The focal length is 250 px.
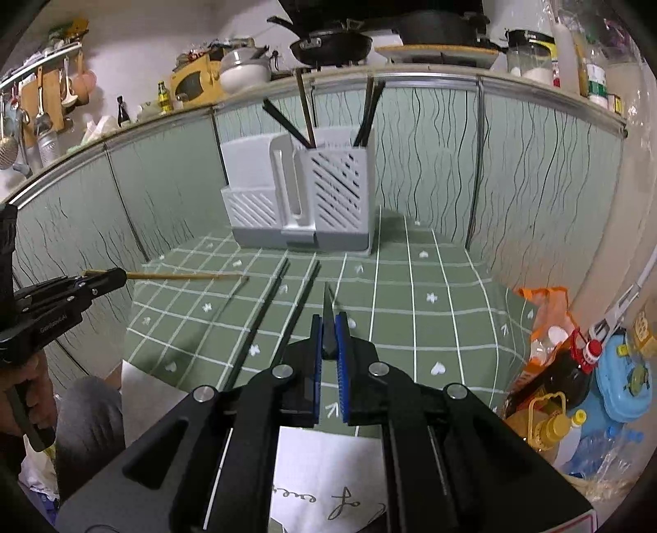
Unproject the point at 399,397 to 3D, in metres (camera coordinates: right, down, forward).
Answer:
(0.022, 0.041, 0.066)

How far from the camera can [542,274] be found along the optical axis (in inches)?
20.70

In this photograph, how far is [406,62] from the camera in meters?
0.684

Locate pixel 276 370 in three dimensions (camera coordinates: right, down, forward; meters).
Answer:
(-0.017, 0.037, 0.079)

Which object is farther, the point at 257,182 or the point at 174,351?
the point at 257,182

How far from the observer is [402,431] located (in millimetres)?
53

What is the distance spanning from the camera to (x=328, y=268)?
36.2cm

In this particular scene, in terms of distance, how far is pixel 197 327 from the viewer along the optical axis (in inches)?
11.39

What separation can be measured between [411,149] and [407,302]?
45.0 centimetres

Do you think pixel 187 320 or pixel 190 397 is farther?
pixel 187 320

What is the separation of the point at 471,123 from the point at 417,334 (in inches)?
20.05

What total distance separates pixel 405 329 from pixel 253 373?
0.552 feet

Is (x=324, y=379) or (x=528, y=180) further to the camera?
(x=528, y=180)

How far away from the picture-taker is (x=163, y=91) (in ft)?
3.049

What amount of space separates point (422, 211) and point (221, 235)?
514 mm

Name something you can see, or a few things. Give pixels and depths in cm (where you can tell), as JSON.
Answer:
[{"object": "white slotted utensil holder", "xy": [300, 197], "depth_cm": 35.6}, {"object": "black chopstick", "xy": [327, 314]}, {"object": "white paper", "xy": [329, 484]}, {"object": "wooden chopstick", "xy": [185, 276]}]

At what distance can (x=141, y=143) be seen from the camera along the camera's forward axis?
58.2 centimetres

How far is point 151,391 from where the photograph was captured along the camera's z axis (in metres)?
0.208
